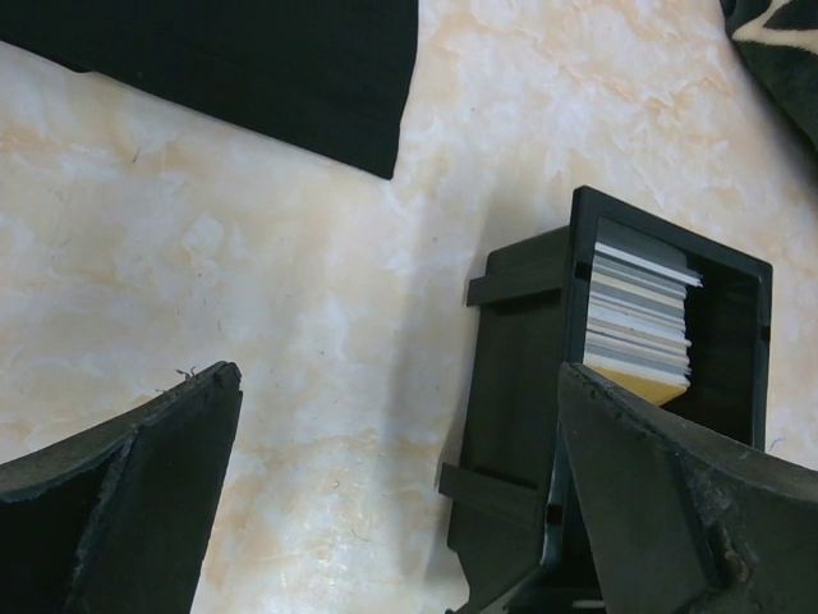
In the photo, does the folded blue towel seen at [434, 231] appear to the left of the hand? I can't tell, because I don't see any folded blue towel.
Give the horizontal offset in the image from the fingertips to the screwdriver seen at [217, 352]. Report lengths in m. There isn't a screwdriver in this view.
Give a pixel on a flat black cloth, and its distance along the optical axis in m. [230, 64], 0.229 m
